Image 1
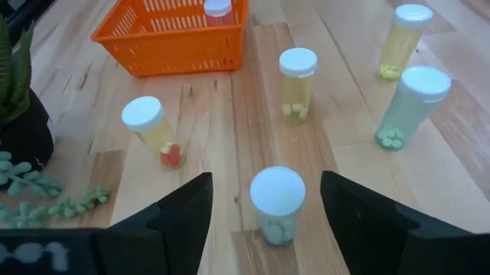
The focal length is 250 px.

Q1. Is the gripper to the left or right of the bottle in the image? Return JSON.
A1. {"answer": "left"}

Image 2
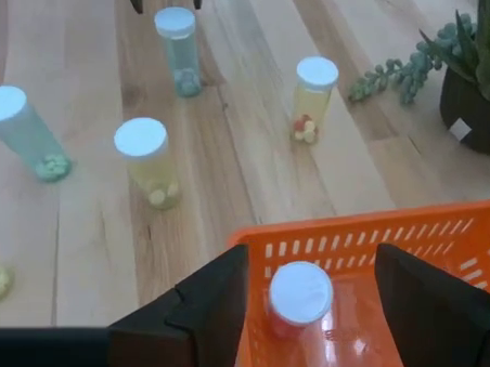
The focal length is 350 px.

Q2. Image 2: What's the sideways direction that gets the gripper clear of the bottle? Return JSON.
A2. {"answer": "right"}

